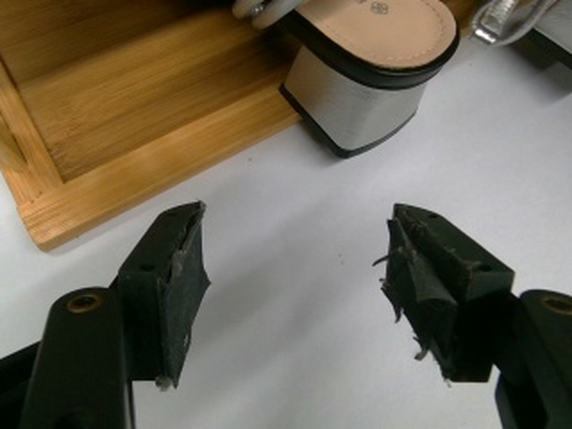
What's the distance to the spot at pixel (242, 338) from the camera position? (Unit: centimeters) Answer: Maybe 15.6 centimeters.
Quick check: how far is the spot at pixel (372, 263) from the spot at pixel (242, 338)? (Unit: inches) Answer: Somewhere around 2.6 inches.
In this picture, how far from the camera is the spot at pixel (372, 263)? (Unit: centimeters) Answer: It's 17.6 centimeters away.
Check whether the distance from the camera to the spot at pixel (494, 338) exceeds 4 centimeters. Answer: yes
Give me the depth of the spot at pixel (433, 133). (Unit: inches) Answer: The depth is 8.1 inches.
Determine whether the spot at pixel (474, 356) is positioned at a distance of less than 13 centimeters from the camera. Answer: yes
